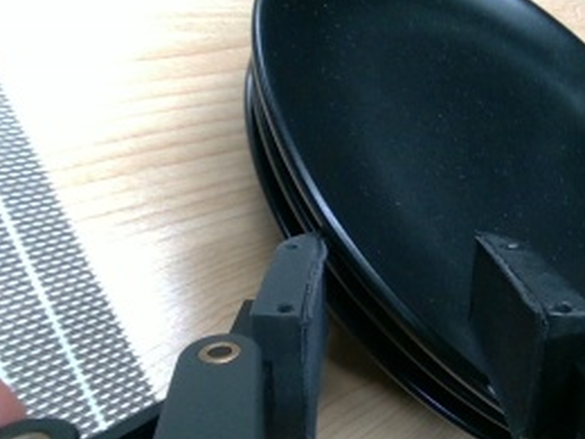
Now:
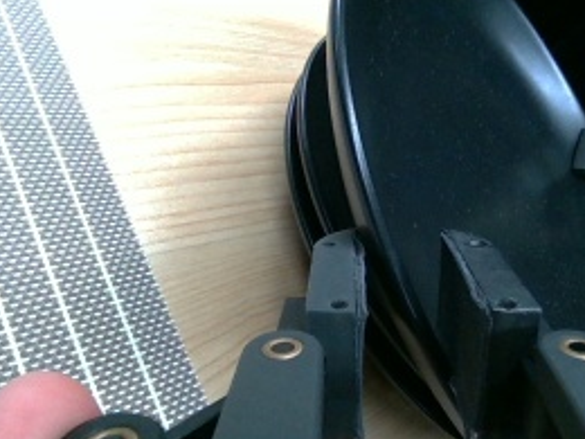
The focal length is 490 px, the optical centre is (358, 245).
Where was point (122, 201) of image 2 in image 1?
[59, 201]
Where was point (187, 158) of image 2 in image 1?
[140, 143]
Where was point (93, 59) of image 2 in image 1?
[21, 44]
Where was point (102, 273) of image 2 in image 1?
[34, 287]
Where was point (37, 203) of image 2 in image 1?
out of view
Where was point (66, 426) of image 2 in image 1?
on the gripper
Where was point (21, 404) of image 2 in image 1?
on the gripper
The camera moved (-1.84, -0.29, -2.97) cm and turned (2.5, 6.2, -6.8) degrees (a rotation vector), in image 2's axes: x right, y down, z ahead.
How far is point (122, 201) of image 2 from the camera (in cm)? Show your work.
In image 1: (59, 201)
Lens distortion: small
With the camera's turn undone = (59, 201) rotated by (-2.5, -6.2, 6.8) degrees = (-11, 179)
Shift in x = -11 - 122 = -133 px
Pixels from centre = -11 - 358 = -369 px
Depth = (focal length · move right - pixels from centre · move ahead) / shift = (490 · (-1.84) - (-369) · (-2.97)) / (-133) = (-901.6 - 1095.93) / (-133) = -1997.53 / (-133) = 15.0 cm
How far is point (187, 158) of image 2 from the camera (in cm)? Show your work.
In image 1: (140, 143)
Lens distortion: small
With the camera's turn undone = (140, 143) rotated by (-2.5, -6.2, 6.8) degrees = (89, 131)
Shift in x = 89 - 187 = -98 px
Pixels from centre = 89 - 358 = -269 px
Depth = (focal length · move right - pixels from centre · move ahead) / shift = (490 · (-1.84) - (-269) · (-2.97)) / (-98) = (-901.6 - 798.93) / (-98) = -1700.53 / (-98) = 17.4 cm
